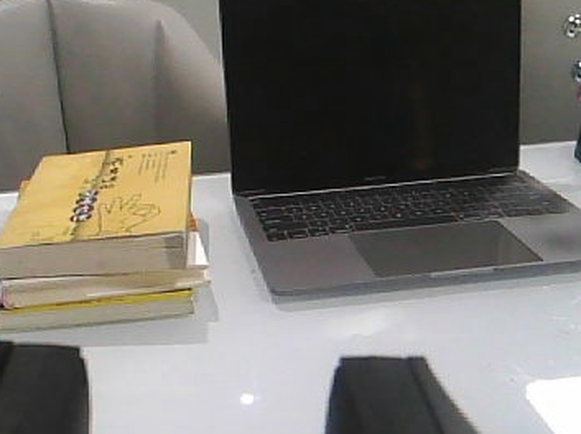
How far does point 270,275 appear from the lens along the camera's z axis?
0.643 m

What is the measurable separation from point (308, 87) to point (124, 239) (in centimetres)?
29.3

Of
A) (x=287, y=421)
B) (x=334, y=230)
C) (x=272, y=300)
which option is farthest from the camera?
(x=334, y=230)

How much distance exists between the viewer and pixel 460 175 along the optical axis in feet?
2.778

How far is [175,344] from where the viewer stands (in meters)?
0.567

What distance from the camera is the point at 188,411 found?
1.627 ft

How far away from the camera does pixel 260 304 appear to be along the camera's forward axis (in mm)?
619

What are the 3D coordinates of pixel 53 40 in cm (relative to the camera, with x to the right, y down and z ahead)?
(-32.3, -24.2, 108.0)

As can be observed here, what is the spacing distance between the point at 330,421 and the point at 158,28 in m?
1.047

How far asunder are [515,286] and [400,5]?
30.5 centimetres

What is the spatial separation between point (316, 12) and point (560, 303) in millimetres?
349

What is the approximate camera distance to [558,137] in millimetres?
1132

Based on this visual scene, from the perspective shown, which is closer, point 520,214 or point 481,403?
point 481,403

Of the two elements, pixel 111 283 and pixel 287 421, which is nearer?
pixel 287 421

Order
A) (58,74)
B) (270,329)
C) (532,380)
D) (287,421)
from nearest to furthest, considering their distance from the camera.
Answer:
(287,421) → (532,380) → (270,329) → (58,74)

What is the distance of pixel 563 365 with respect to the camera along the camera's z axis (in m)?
0.546

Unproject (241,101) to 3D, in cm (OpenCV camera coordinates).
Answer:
(-4.8, -11.3, 78.1)

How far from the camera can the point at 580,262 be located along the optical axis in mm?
668

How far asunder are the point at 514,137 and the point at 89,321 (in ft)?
1.594

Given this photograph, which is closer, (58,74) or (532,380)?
(532,380)

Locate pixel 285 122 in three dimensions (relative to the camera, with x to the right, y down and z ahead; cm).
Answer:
(-0.5, -9.3, 79.6)

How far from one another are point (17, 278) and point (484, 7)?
51.8 centimetres

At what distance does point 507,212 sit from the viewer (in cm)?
75.2
